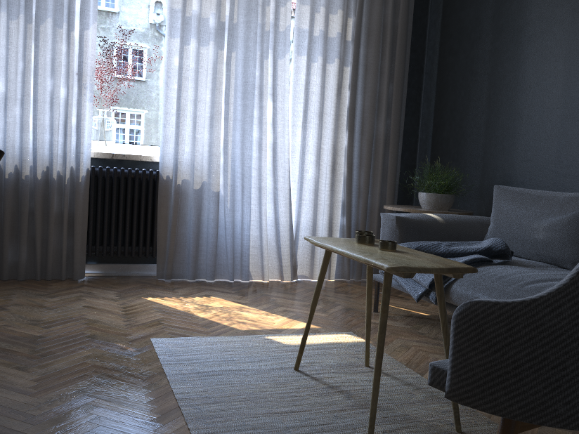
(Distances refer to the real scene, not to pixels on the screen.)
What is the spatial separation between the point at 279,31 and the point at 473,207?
5.97 ft

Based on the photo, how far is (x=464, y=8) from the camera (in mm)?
4486

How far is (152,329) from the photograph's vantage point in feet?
9.88

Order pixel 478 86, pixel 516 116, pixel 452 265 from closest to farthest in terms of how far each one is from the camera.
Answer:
pixel 452 265, pixel 516 116, pixel 478 86

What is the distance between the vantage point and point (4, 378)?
2.24 metres

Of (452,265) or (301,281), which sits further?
(301,281)

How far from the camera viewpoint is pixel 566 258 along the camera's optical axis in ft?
9.70

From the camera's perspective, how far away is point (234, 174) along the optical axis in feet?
14.3

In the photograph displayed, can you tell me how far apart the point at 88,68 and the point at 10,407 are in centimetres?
255

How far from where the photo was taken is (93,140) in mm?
4211

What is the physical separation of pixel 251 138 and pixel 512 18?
1889mm

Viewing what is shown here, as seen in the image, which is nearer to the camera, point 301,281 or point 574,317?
point 574,317

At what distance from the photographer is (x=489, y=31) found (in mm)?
4203

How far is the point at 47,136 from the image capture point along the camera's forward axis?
3971mm

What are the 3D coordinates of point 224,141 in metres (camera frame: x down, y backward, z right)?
(-0.52, -4.28, -0.44)

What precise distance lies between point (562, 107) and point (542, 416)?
2.81m

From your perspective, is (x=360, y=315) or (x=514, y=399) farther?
(x=360, y=315)

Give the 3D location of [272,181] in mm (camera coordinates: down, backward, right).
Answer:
(-252, -4444, -121)

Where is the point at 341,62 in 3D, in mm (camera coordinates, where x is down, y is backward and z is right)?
(-1124, -4539, 378)

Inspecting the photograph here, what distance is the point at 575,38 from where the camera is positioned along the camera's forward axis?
136 inches

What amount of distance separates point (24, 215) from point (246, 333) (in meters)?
1.78

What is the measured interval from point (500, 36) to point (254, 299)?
92.9 inches

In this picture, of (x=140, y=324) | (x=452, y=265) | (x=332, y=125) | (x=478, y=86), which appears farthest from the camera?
(x=332, y=125)
